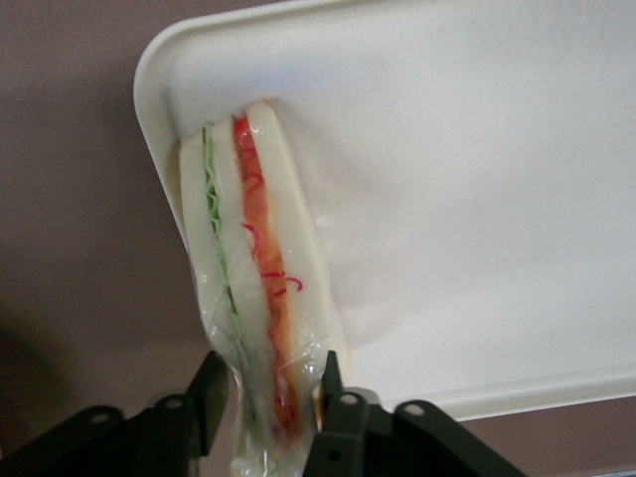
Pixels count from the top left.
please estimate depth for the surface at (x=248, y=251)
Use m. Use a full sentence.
From the viewpoint of this photo, the surface at (x=248, y=251) is 0.148 metres away.
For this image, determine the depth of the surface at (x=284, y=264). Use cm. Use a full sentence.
In camera coordinates, the surface at (x=284, y=264) has a depth of 14.6 centimetres.
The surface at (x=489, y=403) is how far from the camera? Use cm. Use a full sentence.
The surface at (x=489, y=403) has a depth from the camera of 27.6 centimetres.
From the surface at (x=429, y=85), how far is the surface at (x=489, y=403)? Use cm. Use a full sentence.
Between the surface at (x=429, y=85) and the surface at (x=489, y=403), the distance is 22.4 centimetres.
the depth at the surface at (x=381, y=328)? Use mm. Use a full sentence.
The camera is separated from the surface at (x=381, y=328) by 244 millimetres.
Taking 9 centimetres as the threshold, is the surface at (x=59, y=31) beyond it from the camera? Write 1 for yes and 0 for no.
1
